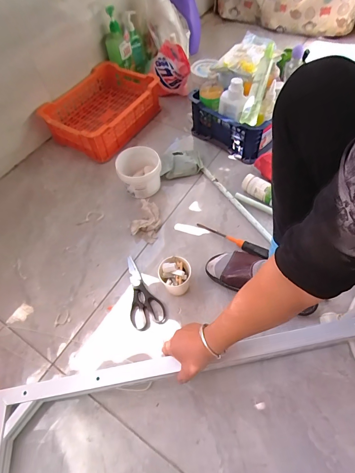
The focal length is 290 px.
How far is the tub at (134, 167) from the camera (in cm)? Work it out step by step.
Edge pixels: (139, 146), (139, 199)
True size parallel to the image plane: about 15.7 cm
Apparent size = 199 - 146 = 53 px
Depth = focal length * true size / apparent size = 290 * 15.7 / 53 = 85.9 cm
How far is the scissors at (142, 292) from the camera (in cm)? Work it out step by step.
Edge pixels: (130, 256), (155, 322)
True size parallel to the image plane: about 17.2 cm
Apparent size = sqrt((155 - 130)^2 + (322 - 256)^2) = 71 px
Depth = focal length * true size / apparent size = 290 * 17.2 / 71 = 70.3 cm
